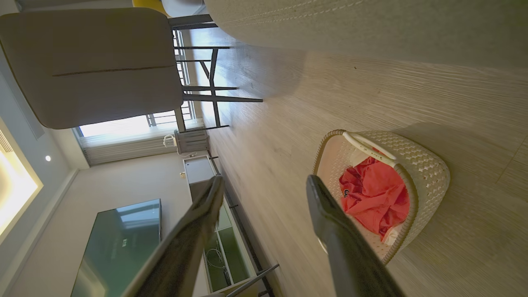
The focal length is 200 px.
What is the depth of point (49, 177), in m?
2.797
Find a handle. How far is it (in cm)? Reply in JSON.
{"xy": [387, 159], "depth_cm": 31.7}
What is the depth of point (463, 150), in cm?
34.0
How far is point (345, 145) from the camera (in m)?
0.454
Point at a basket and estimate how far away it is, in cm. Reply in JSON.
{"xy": [422, 170], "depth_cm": 32.6}
